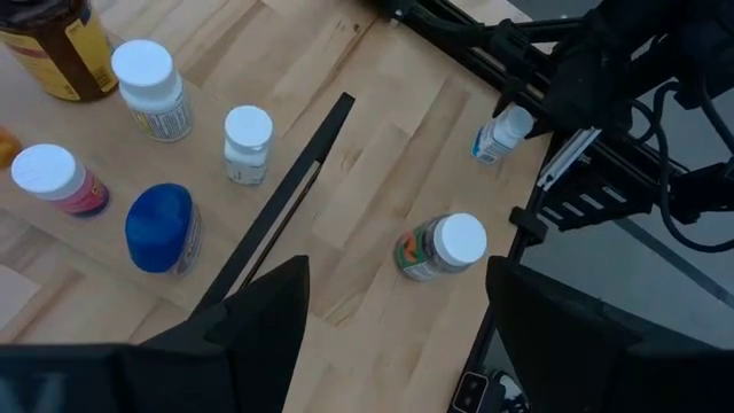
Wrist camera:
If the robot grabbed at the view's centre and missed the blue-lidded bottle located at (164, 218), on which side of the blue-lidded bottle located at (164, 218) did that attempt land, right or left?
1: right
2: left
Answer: 1
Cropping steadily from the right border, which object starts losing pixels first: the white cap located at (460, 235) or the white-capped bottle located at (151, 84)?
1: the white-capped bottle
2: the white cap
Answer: 2
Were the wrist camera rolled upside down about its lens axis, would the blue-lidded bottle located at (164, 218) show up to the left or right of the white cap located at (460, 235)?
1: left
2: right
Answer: 2
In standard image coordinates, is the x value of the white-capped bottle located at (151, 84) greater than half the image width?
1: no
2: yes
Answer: 1
